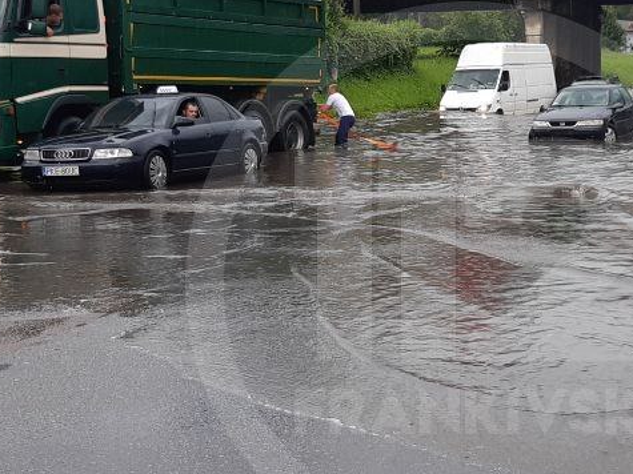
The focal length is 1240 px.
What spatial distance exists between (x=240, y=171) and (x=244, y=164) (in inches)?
4.8

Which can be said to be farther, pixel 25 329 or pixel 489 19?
pixel 489 19

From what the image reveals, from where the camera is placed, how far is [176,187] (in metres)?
17.9

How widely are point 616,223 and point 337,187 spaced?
5.42 metres

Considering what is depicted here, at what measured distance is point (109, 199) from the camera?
53.8ft

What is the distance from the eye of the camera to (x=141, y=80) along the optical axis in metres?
19.9

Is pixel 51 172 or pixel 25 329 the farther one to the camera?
pixel 51 172

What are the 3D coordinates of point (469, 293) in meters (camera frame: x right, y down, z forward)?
(1.15, 0.43, 9.30)

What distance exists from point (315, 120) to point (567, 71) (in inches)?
1211

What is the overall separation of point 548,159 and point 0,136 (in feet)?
29.7

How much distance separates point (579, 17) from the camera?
55825 mm

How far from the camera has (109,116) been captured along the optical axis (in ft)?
59.4

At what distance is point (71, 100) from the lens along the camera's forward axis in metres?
19.2

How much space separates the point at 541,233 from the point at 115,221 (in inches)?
188

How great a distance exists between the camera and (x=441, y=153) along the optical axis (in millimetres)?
23601

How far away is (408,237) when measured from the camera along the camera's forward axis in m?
12.4

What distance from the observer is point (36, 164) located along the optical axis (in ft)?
56.6

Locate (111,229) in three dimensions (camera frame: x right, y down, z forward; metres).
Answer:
(-2.13, -0.09, 13.40)

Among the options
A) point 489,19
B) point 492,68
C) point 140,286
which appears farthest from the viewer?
point 489,19

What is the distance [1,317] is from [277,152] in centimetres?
1531

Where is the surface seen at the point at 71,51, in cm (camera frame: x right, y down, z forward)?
(-363, -278, 1896)

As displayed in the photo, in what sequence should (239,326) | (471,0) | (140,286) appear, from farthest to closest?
(471,0), (140,286), (239,326)

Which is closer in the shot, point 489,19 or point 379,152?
point 379,152
